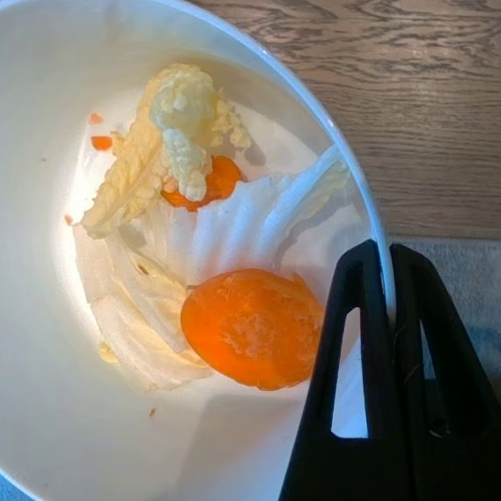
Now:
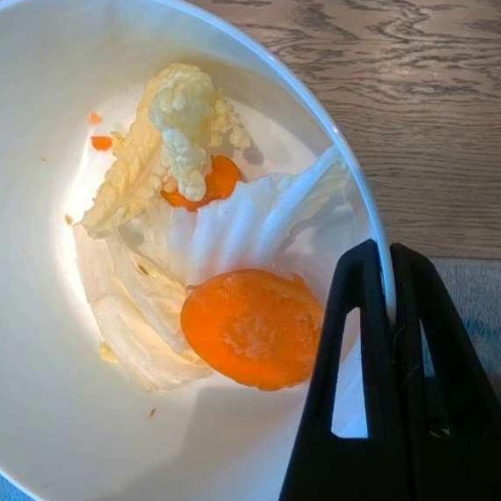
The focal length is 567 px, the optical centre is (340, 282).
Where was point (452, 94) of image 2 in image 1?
[431, 72]
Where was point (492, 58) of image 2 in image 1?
[471, 35]
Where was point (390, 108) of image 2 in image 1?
[369, 87]
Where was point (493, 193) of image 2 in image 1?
[473, 171]
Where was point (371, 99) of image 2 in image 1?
[350, 78]
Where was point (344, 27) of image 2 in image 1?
[323, 6]
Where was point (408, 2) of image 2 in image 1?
out of view
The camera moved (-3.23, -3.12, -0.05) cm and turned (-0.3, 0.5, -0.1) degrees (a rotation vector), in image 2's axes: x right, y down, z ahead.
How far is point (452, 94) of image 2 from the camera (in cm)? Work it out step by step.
Match in image 1: (431, 72)
Lens distortion: small
With the camera's turn undone = (431, 72) rotated by (0.3, -0.5, 0.1) degrees = (426, 69)
Shift in x = 426 − 452 = -26 px
Pixels from centre = 426 − 340 = 86 px
Depth = (focal length × move right − pixels from centre × move ahead) / shift = (567 × (-3.23) − 86 × (-0.05)) / (-26) = (-1831.41 − (-4.3)) / (-26) = -1827.11 / (-26) = 70.3 cm
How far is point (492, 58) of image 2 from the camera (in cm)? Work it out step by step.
Match in image 1: (471, 35)
Lens distortion: small
With the camera's turn undone = (471, 35) rotated by (0.3, -0.5, 0.1) degrees = (467, 32)
Shift in y = 32 − 58 = -26 px
Pixels from centre = 32 − 282 = -250 px
Depth = (focal length × move down − pixels from centre × move ahead) / shift = (567 × (-3.12) − (-250) × (-0.05)) / (-26) = (-1769.04 − 12.5) / (-26) = -1781.54 / (-26) = 68.5 cm
